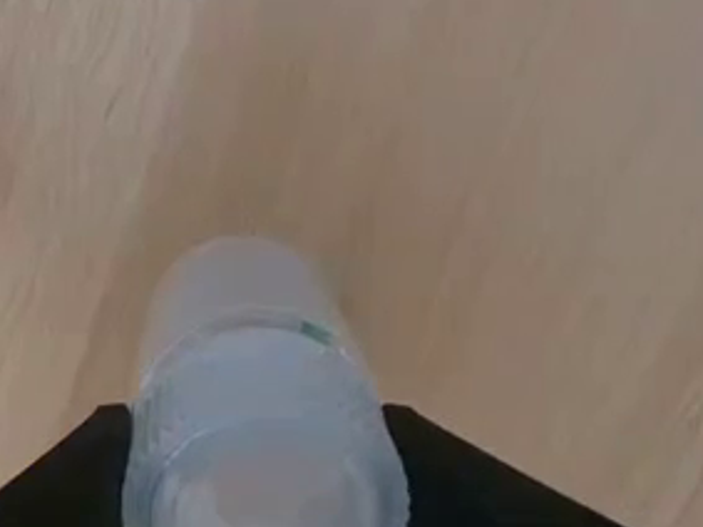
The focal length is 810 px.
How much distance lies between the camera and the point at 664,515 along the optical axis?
0.149 meters

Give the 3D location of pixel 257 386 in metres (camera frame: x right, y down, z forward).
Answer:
(-0.010, 0.013, 0.087)

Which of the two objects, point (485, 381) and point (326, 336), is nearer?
point (326, 336)

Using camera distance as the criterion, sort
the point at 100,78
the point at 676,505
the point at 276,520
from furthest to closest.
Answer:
the point at 676,505
the point at 100,78
the point at 276,520

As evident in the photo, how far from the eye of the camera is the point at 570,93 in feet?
0.444

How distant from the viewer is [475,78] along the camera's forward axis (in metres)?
0.133

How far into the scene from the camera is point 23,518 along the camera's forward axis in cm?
6.8

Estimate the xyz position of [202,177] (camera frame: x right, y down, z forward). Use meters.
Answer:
(-0.025, -0.014, 0.132)

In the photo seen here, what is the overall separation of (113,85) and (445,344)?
0.070 m

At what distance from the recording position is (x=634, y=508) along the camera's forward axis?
0.148 metres

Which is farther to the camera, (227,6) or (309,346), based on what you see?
(227,6)

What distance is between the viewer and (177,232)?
13.3cm

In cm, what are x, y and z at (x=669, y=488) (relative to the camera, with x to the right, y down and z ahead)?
(5.3, 3.9, 14.8)

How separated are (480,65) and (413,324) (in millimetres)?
42

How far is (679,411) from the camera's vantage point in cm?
14.6

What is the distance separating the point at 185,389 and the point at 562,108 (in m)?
0.079

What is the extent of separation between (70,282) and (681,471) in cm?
10.9

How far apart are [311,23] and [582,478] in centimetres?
8.9

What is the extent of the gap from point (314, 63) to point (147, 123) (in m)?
0.028

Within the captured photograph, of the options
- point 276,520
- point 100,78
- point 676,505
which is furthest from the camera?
point 676,505

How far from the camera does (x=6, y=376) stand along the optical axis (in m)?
0.134

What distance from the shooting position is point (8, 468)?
0.137 metres

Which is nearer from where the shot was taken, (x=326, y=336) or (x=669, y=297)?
(x=326, y=336)
